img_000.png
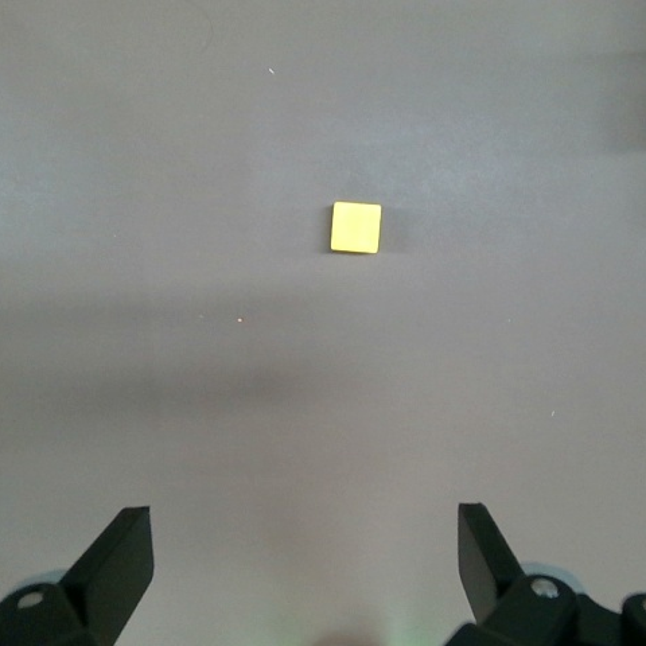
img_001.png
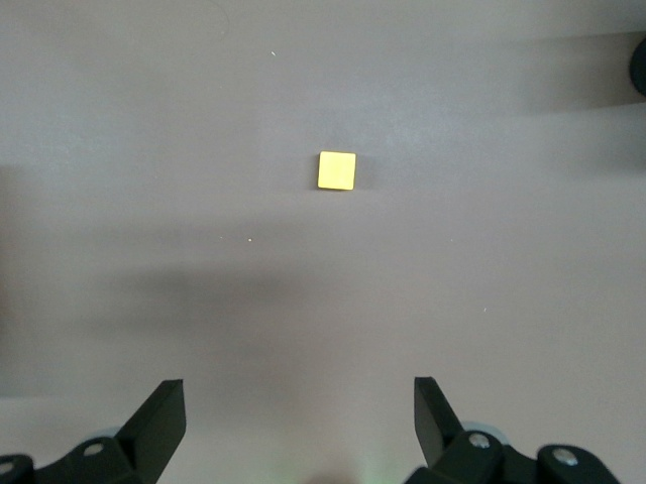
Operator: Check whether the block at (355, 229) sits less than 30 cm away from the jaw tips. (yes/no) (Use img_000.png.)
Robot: No
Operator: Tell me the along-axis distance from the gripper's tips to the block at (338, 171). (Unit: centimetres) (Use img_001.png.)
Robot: About 40.1 cm
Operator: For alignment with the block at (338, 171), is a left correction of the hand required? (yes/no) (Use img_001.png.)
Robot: No
